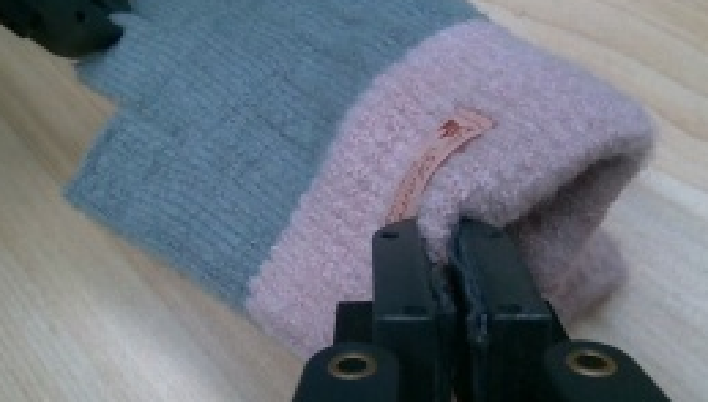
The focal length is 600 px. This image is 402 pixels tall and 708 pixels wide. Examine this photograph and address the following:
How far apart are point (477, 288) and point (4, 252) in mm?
182

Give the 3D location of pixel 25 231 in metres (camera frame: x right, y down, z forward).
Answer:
(-0.110, 0.010, 0.206)

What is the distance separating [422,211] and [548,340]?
0.128 ft

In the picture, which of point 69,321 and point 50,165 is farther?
point 50,165

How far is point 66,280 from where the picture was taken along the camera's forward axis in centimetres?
19.3

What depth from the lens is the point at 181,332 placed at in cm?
17.7

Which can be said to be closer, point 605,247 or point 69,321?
point 605,247

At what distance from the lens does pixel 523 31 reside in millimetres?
201

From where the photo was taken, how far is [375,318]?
0.074 meters

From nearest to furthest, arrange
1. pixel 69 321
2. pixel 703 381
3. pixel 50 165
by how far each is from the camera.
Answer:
pixel 703 381 < pixel 69 321 < pixel 50 165

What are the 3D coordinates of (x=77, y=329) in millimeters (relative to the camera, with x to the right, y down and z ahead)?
(-84, 40, 185)

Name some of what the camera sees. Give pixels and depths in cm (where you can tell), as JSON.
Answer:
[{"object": "small pink tag", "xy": [438, 151]}, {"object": "pink cuff", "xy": [493, 179], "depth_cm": 10.1}]

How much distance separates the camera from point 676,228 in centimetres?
16.1

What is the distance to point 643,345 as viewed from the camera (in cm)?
14.9

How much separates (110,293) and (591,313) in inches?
5.64

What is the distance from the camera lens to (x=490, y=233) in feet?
0.313

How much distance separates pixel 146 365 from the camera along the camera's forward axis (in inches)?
6.88

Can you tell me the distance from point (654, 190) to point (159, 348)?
15.1cm
